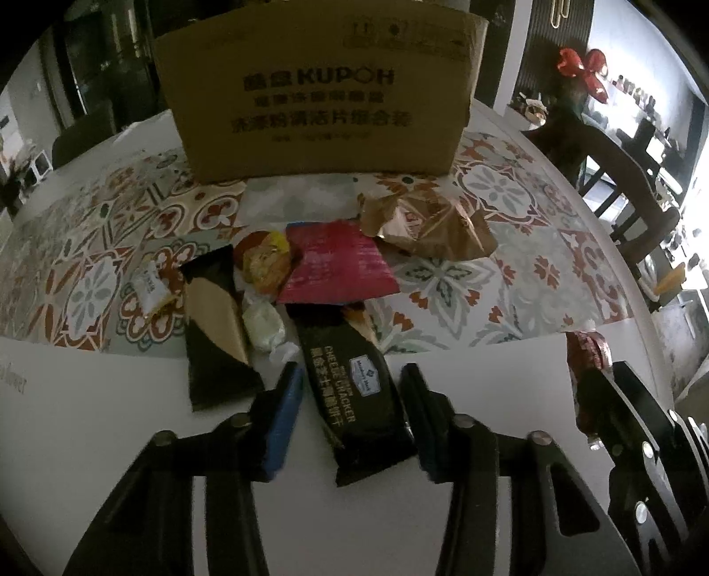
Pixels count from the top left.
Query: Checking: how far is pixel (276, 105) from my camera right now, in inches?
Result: About 6.0 inches.
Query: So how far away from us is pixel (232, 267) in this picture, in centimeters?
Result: About 15.3 centimeters.
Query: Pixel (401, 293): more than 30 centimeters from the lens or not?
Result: No.
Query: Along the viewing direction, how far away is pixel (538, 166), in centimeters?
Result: About 25.3 centimeters.
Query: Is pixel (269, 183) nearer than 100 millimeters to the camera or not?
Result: No.
